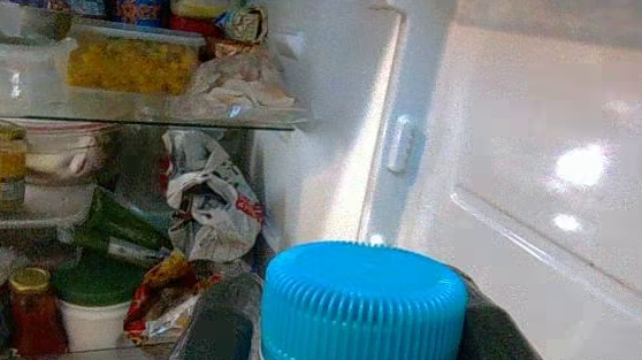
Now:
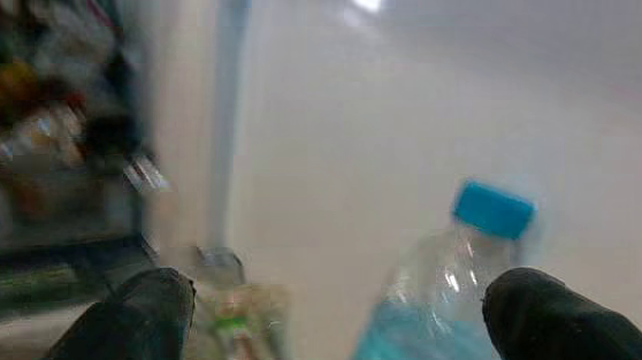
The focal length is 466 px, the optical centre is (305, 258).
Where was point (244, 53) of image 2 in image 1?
hidden
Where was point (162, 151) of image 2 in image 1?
hidden
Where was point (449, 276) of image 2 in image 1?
out of view
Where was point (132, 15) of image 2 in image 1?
[277, 207]
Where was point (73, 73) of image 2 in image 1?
[218, 258]
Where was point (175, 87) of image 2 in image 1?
hidden
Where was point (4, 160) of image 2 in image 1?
[151, 339]
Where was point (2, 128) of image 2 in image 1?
[154, 311]
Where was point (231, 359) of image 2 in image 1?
out of view
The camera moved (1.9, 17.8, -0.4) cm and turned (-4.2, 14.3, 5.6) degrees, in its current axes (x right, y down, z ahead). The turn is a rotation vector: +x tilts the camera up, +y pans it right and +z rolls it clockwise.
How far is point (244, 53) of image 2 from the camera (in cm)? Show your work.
Match in image 1: hidden, so can't triangulate
Depth ≈ 35.2 cm
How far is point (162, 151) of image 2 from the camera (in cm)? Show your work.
Match in image 1: hidden, so can't triangulate
Depth ≈ 50.5 cm
